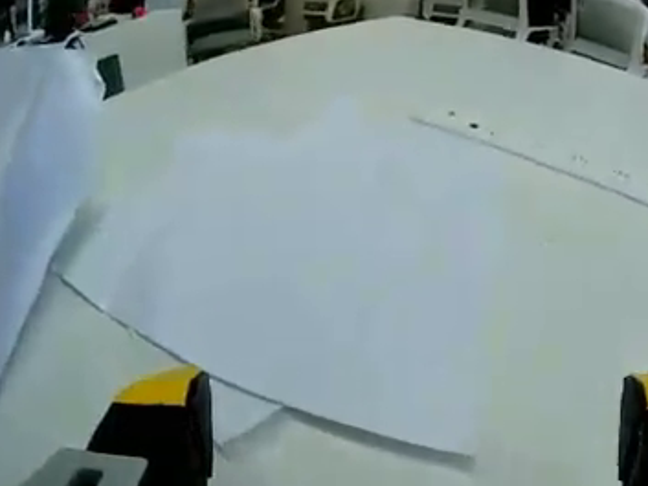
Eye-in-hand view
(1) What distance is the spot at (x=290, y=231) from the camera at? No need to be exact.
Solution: About 25 centimetres
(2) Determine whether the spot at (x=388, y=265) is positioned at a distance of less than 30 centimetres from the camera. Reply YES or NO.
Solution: YES
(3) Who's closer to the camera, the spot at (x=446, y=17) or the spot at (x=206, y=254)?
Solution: The spot at (x=206, y=254)
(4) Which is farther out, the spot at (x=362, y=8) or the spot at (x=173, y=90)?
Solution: The spot at (x=362, y=8)
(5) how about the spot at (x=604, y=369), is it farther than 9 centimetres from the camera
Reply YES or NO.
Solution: YES
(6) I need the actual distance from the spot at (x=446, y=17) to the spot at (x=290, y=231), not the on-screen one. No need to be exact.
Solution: About 357 centimetres
